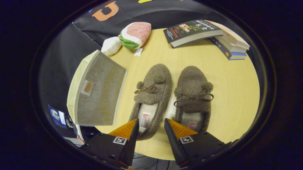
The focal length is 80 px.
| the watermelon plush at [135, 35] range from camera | 10in |
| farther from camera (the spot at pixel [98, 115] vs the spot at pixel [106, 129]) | the spot at pixel [106, 129] |
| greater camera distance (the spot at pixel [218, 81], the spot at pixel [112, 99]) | the spot at pixel [112, 99] |
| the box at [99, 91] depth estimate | 8in |
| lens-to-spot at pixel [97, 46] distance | 26in |
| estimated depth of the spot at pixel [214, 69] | 7in |
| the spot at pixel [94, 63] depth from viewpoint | 6in |
